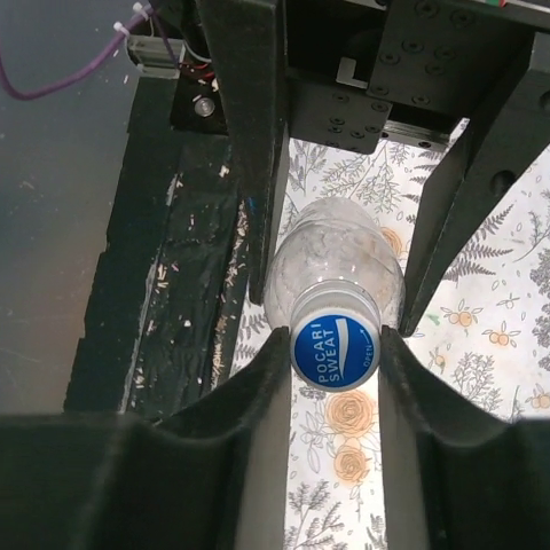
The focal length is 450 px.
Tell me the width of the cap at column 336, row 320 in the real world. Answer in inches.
1.1 in
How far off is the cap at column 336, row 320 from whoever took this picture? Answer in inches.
5.4 in
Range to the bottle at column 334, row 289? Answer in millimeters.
152 mm
